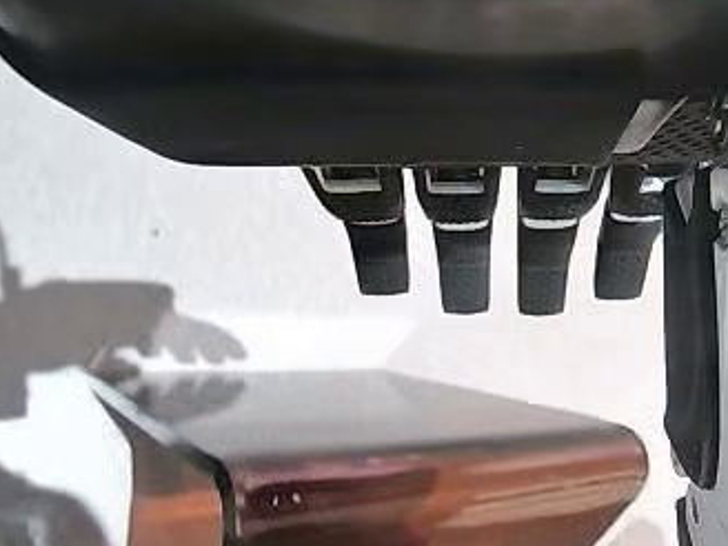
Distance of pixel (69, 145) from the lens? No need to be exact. 0.65 m
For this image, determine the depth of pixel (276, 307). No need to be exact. 0.71 m
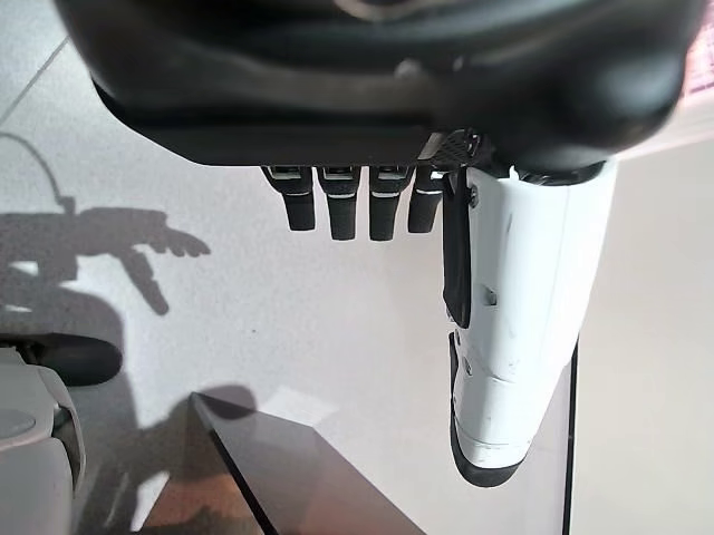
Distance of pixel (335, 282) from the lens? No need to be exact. 0.79 m
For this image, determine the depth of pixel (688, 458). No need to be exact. 1.17 m
